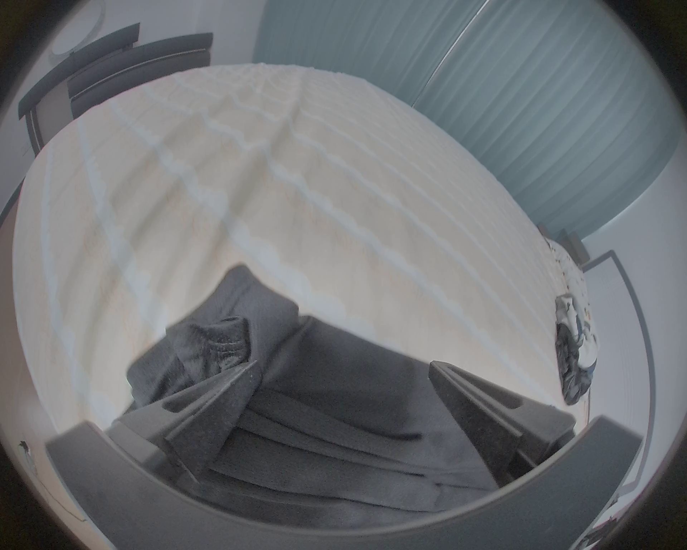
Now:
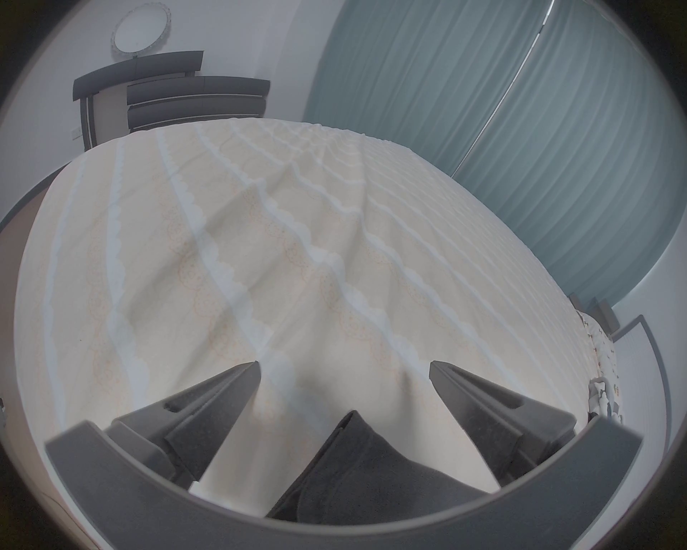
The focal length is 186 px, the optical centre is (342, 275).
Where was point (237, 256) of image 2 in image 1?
[187, 156]
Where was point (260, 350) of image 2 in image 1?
[201, 199]
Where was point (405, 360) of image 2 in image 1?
[319, 206]
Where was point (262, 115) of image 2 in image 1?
[208, 68]
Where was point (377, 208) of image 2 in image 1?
[309, 119]
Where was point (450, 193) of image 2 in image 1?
[400, 116]
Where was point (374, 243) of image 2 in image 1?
[301, 139]
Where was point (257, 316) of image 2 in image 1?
[200, 183]
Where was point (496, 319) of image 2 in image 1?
[428, 201]
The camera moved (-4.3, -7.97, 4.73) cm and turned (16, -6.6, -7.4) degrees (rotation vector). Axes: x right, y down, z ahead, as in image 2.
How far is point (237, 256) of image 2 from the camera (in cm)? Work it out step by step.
In image 1: (187, 156)
Lens distortion: too large to triangulate
Depth by eye ≈ 13.0 cm
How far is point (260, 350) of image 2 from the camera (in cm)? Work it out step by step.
In image 1: (201, 199)
Lens distortion: too large to triangulate
Depth by eye ≈ 9.8 cm
